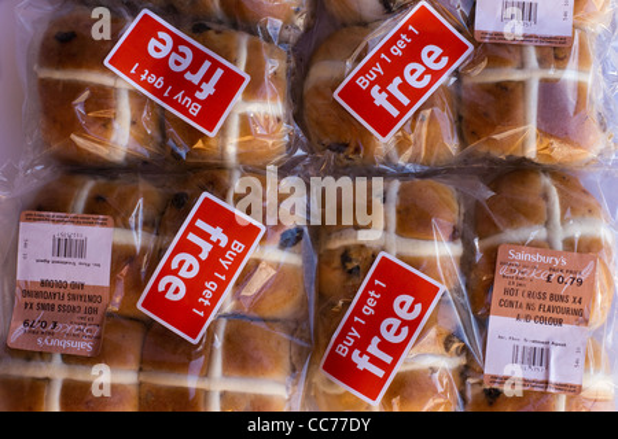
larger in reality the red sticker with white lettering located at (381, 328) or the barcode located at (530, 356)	red sticker with white lettering
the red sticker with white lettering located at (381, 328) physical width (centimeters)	3.8
